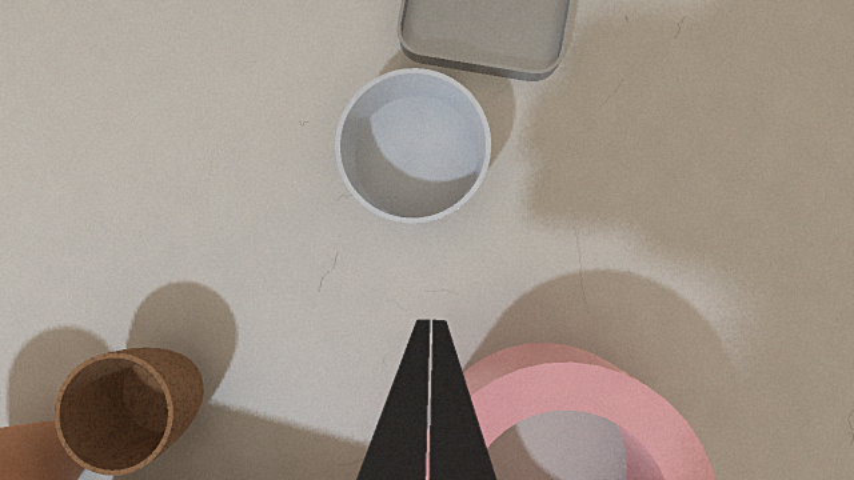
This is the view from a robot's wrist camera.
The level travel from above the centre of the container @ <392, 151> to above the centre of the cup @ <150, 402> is 16.3 cm.
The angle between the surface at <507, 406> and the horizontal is 0 degrees.
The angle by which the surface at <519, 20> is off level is 0 degrees.
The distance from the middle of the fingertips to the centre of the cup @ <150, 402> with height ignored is 13.7 cm.
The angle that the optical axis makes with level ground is 87 degrees.
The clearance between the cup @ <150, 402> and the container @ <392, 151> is 10.6 cm.
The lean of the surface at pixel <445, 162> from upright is 90 degrees.
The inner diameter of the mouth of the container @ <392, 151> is 6.2 cm.
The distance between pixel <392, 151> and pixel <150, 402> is 16.4 cm.
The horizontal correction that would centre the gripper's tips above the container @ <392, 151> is 6.9 cm.
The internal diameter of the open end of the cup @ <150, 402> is 4.5 cm.
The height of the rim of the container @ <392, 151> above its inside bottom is 2.4 cm.
